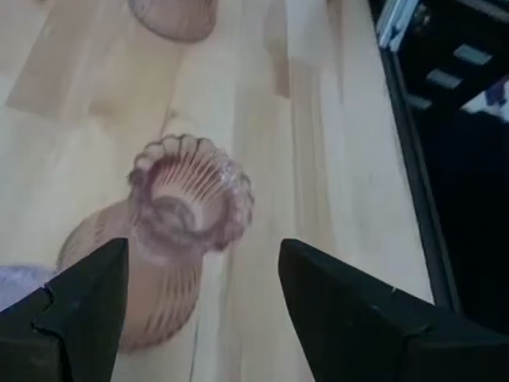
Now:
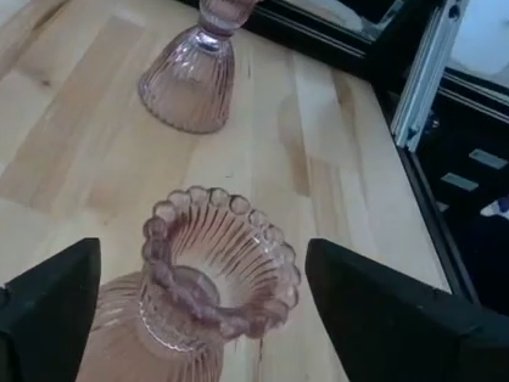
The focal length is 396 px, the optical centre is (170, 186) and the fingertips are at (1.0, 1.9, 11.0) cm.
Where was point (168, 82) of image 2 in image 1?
out of view
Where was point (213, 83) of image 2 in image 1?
out of view
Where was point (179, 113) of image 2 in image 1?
[168, 23]
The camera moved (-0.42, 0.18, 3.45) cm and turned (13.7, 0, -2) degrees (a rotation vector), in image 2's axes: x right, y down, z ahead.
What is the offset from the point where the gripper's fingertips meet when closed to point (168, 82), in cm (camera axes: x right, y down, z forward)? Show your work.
In image 1: out of view, so can't triangulate
Depth by eye ≈ 26.2 cm
Right of the camera = (x − centre x) × depth / focal length = (168 − 170) × 26.2 / 396 = -0.1 cm
Down from the camera = (y − centre y) × depth / focal length = (82 − 186) × 26.2 / 396 = -6.9 cm
From the fingertips = (right, down, depth) − fingertips = (-0.1, -6.9, 26.2) − (1.0, 1.9, 11.0) = (-1.1, -8.8, 15.2) cm
Between the fingers? no
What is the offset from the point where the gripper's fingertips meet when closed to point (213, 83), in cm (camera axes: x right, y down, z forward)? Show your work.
In image 1: out of view, so can't triangulate
Depth by eye ≈ 25.8 cm
Right of the camera = (x − centre x) × depth / focal length = (213 − 170) × 25.8 / 396 = 2.8 cm
Down from the camera = (y − centre y) × depth / focal length = (83 − 186) × 25.8 / 396 = -6.7 cm
From the fingertips = (right, down, depth) − fingertips = (2.8, -6.7, 25.8) − (1.0, 1.9, 11.0) = (1.8, -8.6, 14.8) cm
Between the fingers? no
